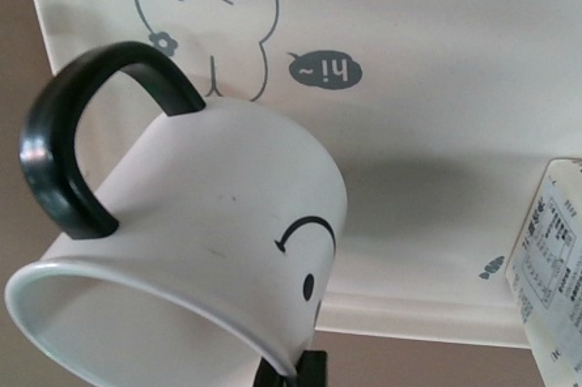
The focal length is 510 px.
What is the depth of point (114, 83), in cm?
20.7
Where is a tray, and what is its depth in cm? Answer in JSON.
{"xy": [467, 26], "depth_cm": 18.8}
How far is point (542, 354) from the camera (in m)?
0.21
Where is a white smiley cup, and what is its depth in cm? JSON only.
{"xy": [185, 273], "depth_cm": 12.5}
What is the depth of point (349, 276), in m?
0.27
